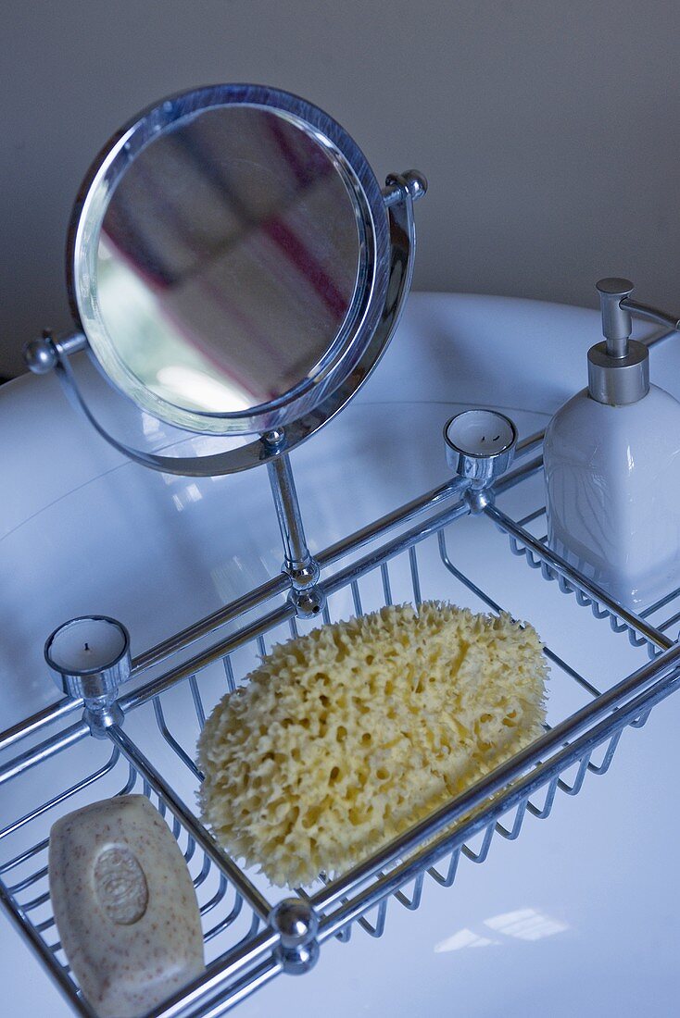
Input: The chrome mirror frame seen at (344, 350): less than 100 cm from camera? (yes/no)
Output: yes
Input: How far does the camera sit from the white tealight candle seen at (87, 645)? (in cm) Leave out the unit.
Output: 77.2
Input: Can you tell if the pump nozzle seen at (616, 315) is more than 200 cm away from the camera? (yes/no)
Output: no
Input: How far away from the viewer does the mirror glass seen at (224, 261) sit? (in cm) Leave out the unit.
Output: 72.2
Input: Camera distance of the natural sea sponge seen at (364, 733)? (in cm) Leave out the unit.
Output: 69.7
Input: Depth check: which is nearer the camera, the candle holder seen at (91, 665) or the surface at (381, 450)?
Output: candle holder seen at (91, 665)
